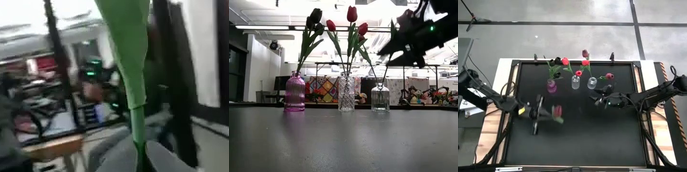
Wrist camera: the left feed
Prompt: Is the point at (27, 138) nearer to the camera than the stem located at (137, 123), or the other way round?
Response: The stem located at (137, 123)

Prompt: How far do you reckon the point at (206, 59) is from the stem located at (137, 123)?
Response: About 371cm

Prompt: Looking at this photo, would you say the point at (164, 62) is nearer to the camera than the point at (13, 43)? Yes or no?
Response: Yes

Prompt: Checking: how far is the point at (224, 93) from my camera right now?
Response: About 364cm

